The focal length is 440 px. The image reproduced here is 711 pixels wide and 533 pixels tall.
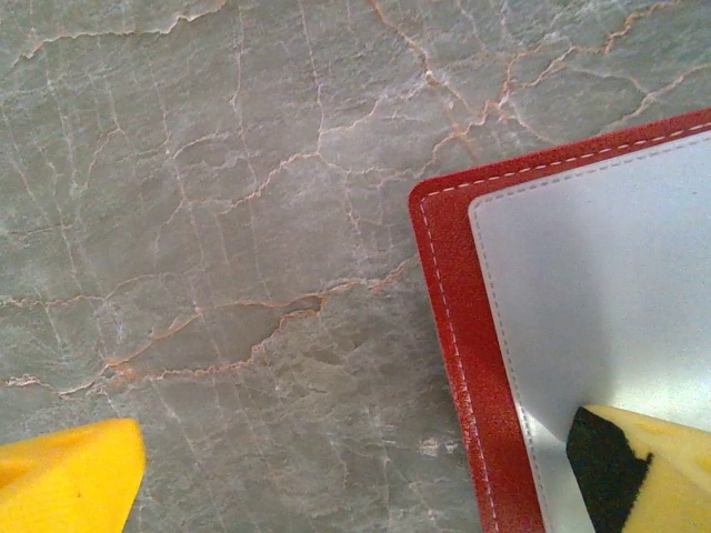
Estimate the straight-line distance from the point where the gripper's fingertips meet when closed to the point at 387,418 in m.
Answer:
0.02

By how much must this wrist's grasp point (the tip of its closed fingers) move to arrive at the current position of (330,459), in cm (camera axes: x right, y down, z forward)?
(-0.6, 1.6, 2.3)

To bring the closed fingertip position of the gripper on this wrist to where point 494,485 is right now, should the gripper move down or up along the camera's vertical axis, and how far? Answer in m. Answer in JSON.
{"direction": "down", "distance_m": 0.017}

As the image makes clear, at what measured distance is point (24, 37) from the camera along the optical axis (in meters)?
0.13

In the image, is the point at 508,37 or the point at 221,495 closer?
the point at 508,37

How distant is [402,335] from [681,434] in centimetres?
5.6

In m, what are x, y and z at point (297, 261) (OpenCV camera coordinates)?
(-0.014, -0.002, 0.113)

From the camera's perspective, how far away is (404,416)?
0.11 metres

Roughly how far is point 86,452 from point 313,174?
0.246 feet

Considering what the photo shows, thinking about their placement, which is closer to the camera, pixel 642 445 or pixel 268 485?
pixel 642 445

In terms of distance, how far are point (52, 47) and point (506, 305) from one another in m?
0.15

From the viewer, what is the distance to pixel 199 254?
121 millimetres

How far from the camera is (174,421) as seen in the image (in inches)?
5.10

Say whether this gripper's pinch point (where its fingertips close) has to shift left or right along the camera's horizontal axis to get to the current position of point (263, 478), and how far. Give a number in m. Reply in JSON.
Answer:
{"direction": "left", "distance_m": 0.026}

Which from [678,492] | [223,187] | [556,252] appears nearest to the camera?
[678,492]

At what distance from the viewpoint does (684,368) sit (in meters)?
0.09

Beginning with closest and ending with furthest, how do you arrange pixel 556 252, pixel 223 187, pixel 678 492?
pixel 678 492, pixel 556 252, pixel 223 187

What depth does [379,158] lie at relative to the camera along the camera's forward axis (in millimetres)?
104

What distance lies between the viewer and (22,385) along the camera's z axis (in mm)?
147

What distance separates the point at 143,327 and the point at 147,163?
0.05 metres

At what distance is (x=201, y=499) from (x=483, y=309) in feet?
0.33

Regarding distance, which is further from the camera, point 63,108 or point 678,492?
point 63,108

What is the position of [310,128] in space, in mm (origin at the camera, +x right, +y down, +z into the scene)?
(-10, -35, 108)

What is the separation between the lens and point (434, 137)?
0.328ft

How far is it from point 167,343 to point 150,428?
0.03 meters

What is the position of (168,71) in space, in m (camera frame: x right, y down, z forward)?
(-0.050, -0.053, 0.118)

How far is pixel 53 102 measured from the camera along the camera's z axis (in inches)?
5.14
